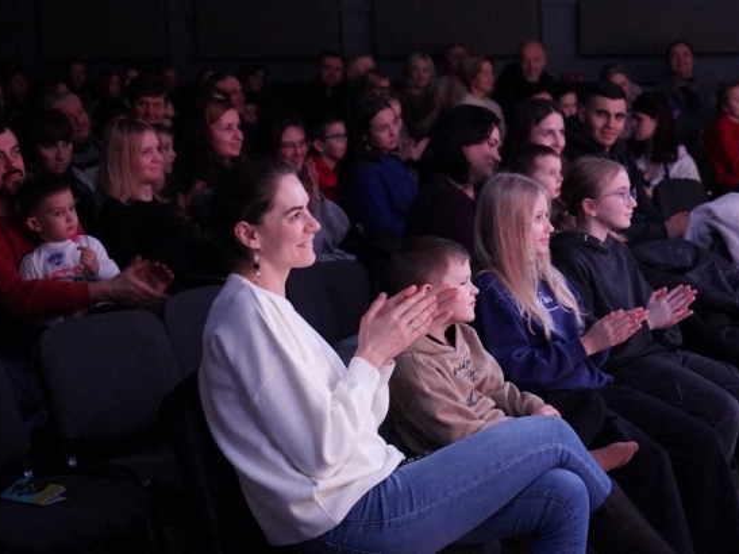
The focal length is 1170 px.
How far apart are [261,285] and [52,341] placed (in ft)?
2.45

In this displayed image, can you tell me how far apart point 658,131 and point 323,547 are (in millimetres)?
4209

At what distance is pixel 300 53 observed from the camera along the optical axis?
988 centimetres

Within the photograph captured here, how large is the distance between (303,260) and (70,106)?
11.0 ft

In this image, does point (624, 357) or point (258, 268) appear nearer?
point (258, 268)

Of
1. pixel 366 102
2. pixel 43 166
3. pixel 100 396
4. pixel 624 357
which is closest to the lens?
pixel 100 396

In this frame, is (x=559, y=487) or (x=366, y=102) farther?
(x=366, y=102)

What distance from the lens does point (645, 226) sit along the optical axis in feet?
15.3

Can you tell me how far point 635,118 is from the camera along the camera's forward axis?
591 centimetres

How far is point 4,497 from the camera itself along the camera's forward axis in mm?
2750

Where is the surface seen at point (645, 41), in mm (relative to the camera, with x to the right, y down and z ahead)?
(2225, -1904, 9416)

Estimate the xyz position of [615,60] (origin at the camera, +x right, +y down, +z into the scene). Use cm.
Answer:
(200, -176, 949)

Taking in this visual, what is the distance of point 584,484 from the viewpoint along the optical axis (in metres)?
2.50

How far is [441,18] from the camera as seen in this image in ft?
31.7

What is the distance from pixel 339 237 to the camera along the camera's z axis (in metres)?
4.82

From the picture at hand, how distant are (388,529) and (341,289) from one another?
5.27ft

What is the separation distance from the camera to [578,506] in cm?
243

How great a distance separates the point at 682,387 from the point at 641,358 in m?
0.17

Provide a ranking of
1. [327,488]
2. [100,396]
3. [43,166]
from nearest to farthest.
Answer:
1. [327,488]
2. [100,396]
3. [43,166]

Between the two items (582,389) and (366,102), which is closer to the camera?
(582,389)

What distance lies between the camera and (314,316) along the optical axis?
360 centimetres

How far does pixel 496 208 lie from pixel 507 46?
656 cm

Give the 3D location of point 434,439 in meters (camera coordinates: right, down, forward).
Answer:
(0.15, 0.38, 2.75)
